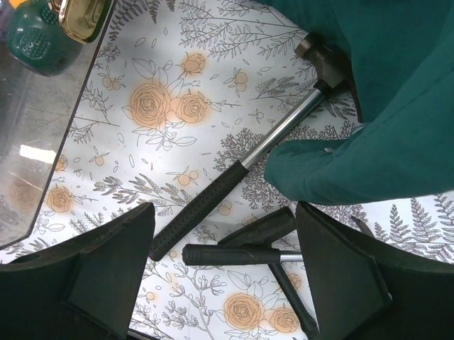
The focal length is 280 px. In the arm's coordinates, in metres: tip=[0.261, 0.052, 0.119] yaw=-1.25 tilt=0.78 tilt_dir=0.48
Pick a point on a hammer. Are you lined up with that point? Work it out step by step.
Hammer: pixel (333, 67)
Going straight down, the gripper lands at: (245, 182)
Offset right in the picture ≈ 0.071 m
Offset up in the picture ≈ 0.094 m
Picture right, in the arm's axes = (cos(yaw), sin(yaw)) = (cos(-1.25), sin(-1.25)) = (0.315, -0.949)
Picture up, in the arm's axes = (-sin(yaw), cos(yaw)) = (0.949, 0.315)
Move = offset right · picture right + offset up · picture up = 0.071 · (0.315, -0.949) + 0.094 · (0.949, 0.315) = (0.112, -0.038) m
Target = tip + move = (0.261, 0.052) + (0.112, -0.038) = (0.373, 0.014) m
Distance to move = √(0.112² + (-0.038)²) = 0.118 m
Lined up (within 0.02 m)? 0.118 ≥ 0.02, so no
